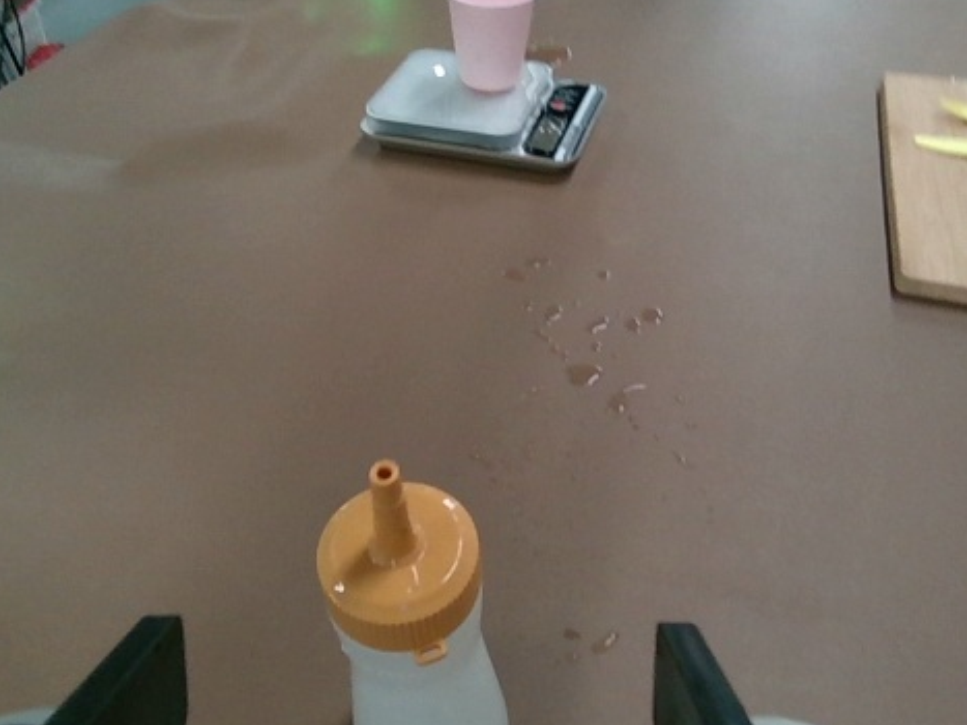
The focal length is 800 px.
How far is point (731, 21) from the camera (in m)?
0.926
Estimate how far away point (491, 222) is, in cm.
65.2
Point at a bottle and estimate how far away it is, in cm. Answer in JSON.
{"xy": [413, 678], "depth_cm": 27.1}
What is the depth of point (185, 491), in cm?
46.8
